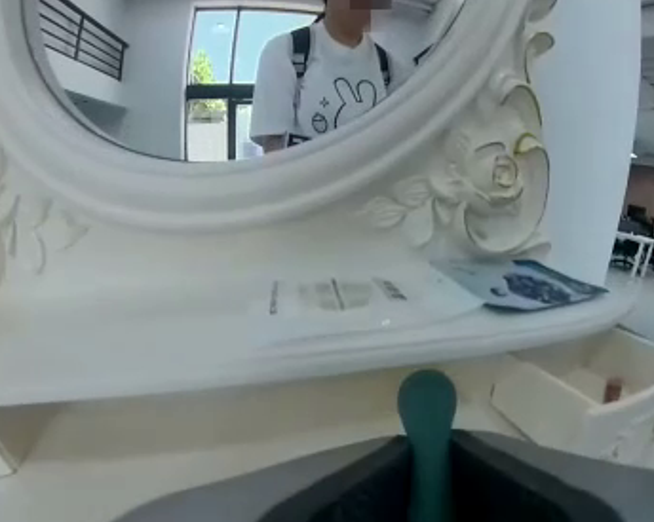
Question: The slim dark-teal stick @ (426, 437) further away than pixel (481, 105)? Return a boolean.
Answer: false

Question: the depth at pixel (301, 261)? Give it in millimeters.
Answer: 245 mm

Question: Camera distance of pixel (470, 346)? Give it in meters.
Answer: 0.148 m

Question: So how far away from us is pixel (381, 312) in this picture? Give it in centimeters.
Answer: 18.1 cm

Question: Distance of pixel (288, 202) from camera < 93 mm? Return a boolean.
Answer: false

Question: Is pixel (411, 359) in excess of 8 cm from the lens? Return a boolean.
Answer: true

